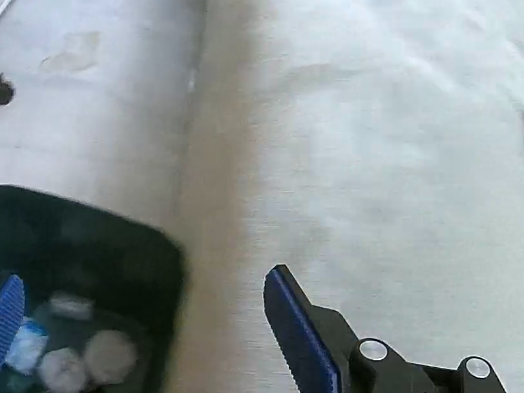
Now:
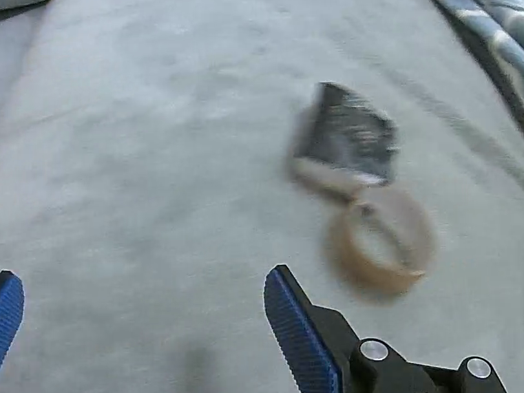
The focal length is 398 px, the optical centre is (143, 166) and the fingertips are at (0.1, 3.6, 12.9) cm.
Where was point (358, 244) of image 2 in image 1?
out of view
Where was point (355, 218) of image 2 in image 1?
out of view
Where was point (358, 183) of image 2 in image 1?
out of view
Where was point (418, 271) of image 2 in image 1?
out of view
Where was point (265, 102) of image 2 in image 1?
[500, 98]
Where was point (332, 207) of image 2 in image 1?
out of view
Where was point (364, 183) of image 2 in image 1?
out of view
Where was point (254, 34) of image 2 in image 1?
[470, 28]
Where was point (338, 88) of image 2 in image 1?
out of view
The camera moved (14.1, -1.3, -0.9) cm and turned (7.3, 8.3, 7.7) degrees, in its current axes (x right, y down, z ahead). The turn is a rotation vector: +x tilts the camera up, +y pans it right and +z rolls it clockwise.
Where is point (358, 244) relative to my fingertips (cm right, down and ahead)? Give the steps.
In image 1: out of view, so can't triangulate
Estimated depth ~ 15.8 cm
Right of the camera ~ 9.7 cm
Down from the camera ~ 3.5 cm
Offset = (right, down, depth) - fingertips = (9.7, 3.5, 15.8) - (0.1, 3.6, 12.9) = (9.6, -0.1, 2.9) cm
Between the fingers? no
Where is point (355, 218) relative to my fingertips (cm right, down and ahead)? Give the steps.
In image 1: out of view, so can't triangulate
Estimated depth ~ 16.9 cm
Right of the camera ~ 10.1 cm
Down from the camera ~ 2.5 cm
Offset = (right, down, depth) - fingertips = (10.1, 2.5, 16.9) - (0.1, 3.6, 12.9) = (10.0, -1.1, 4.0) cm
Between the fingers? no
